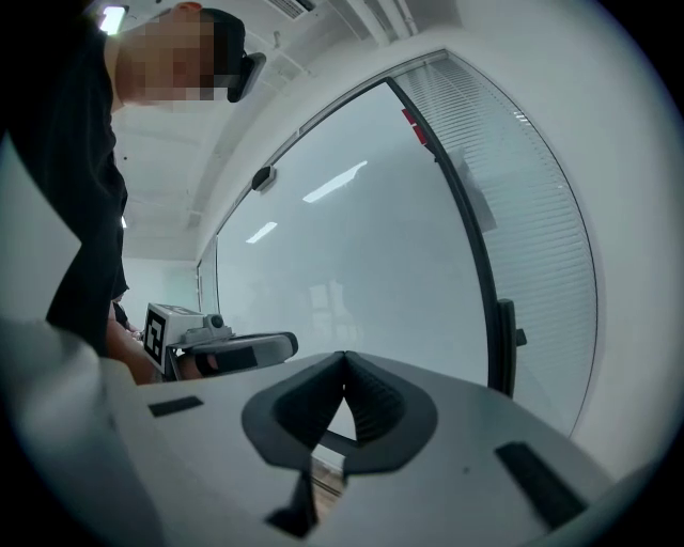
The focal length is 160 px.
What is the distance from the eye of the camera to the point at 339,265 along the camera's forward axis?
0.34 meters

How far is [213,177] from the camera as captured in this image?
2.27 m

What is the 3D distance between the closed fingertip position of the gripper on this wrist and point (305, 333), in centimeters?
31.8

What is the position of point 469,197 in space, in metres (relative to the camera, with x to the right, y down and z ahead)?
(0.202, -0.120, 0.204)

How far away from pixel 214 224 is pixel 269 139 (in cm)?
182.3

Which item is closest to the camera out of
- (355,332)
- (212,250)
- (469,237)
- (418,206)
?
(469,237)

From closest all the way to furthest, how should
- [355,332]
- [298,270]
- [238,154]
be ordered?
[355,332] → [298,270] → [238,154]

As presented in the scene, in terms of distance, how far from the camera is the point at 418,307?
24.7 cm

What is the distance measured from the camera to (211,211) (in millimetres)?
2459

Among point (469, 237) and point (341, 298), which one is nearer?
point (469, 237)

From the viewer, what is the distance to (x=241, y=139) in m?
1.80

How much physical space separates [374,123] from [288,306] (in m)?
0.52

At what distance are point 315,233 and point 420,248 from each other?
243mm

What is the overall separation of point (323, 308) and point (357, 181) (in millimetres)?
293

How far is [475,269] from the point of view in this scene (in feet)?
0.65

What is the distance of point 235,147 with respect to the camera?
6.242ft

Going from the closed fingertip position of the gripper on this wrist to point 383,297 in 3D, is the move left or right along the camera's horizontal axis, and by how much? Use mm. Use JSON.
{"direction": "right", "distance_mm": 79}

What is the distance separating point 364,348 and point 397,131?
45.3cm

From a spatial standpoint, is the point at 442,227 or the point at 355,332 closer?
the point at 442,227

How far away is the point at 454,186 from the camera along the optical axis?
0.21m

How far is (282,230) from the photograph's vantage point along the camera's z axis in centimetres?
46.5

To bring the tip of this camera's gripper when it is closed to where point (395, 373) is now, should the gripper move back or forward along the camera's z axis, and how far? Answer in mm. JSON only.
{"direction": "back", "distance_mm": 31}

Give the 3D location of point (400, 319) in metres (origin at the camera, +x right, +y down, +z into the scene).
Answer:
(0.098, 0.082, 0.262)

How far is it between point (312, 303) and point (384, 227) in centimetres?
24.0

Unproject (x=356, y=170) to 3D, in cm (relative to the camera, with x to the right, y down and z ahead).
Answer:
(3.0, -22.7, 32.3)

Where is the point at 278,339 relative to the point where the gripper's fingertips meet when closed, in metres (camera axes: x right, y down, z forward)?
(-0.052, 0.008, 0.028)
